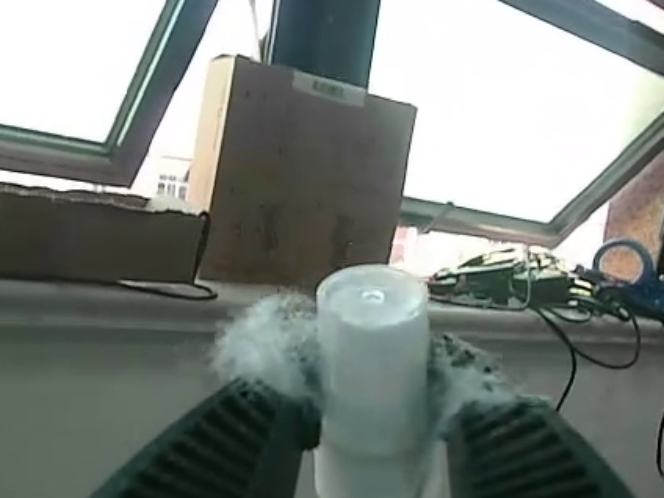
1. Guess how far the spot at pixel (182, 46) is from the lens.
roughly 84.8 centimetres
2. depth of the spot at pixel (617, 113)
roughly 113.0 centimetres
3. Could you work out the distance between the spot at pixel (107, 423) and the spot at pixel (617, 113)?
roughly 94.4 centimetres
4. Is the spot at pixel (107, 423) more remote from the camera than the spot at pixel (561, 75)? Answer yes or no.
no
5. I'd like the distance from the camera to the spot at pixel (581, 72).
roughly 103.0 centimetres
6. what is distance of the spot at pixel (141, 331) to the camera
roughly 50.9 centimetres
7. what is distance between the spot at pixel (310, 371) and the spot at pixel (182, 46)
roughly 79.2 centimetres
8. Find the depth of the spot at pixel (310, 371).
roughly 12.1 centimetres
